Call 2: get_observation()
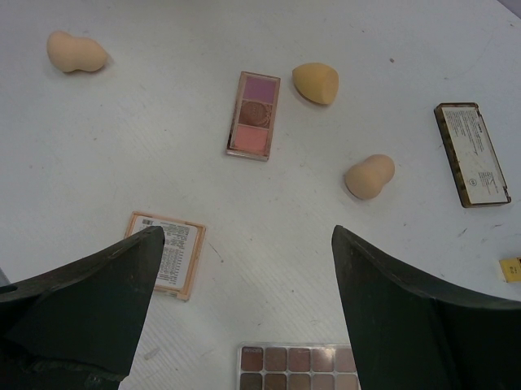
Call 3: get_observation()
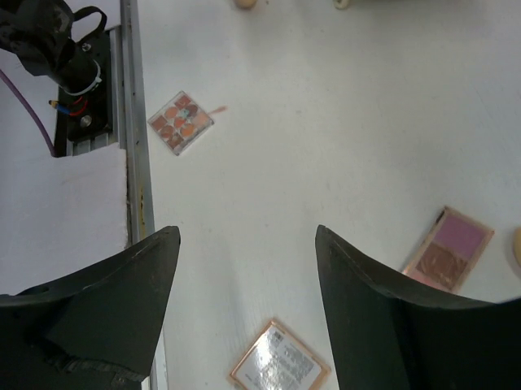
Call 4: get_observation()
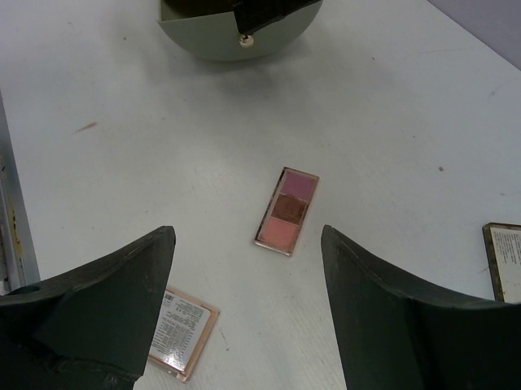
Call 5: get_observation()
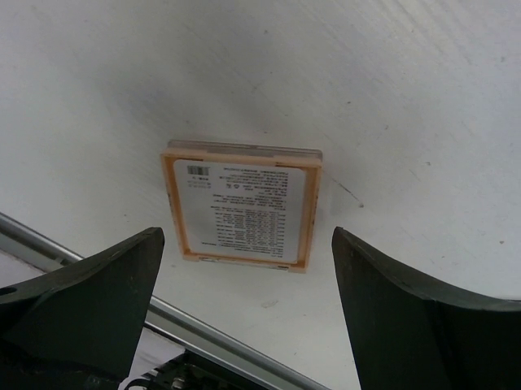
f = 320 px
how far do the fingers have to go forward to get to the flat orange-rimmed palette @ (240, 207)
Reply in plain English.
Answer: Approximately 12 millimeters.
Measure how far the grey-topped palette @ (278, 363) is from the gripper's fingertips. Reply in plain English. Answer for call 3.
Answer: I estimate 195 millimeters.
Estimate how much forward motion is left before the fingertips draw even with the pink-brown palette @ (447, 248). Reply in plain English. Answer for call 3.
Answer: Roughly 68 millimeters ahead of the tips.
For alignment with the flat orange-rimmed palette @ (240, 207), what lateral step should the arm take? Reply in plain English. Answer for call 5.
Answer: It comes to 3 millimeters to the left.
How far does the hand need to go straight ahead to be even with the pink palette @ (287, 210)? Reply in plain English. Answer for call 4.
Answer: Something like 145 millimeters.
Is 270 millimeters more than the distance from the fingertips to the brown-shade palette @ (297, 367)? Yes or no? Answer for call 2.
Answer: Yes.
